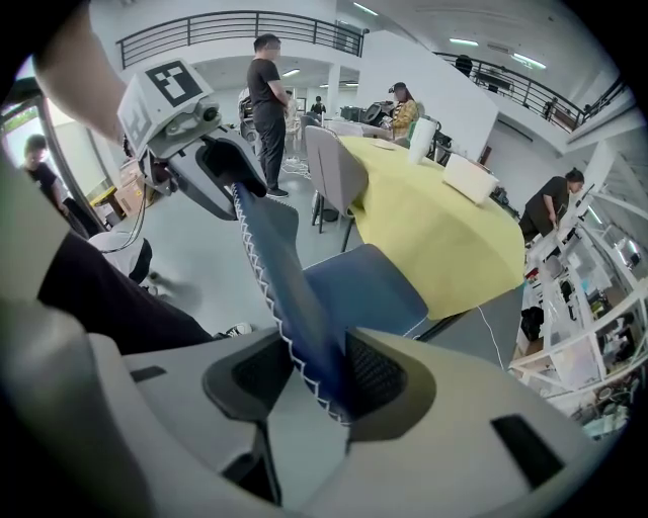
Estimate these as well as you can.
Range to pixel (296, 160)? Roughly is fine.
101 in

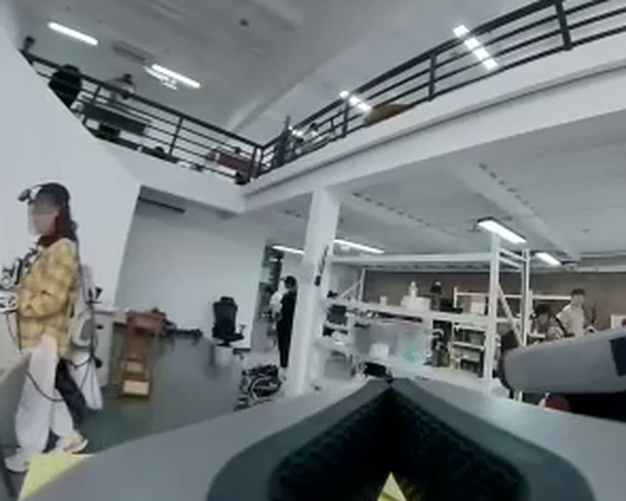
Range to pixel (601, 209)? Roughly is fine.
117 in

